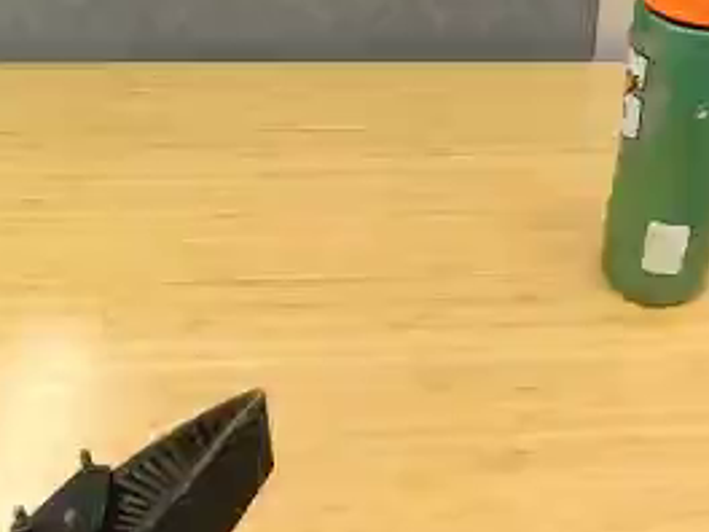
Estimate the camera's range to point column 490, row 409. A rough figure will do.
34 cm.
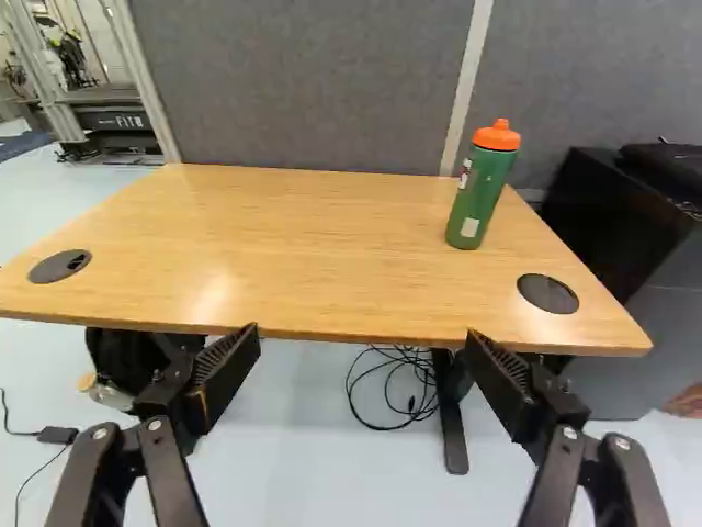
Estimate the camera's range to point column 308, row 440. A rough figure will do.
81 cm.
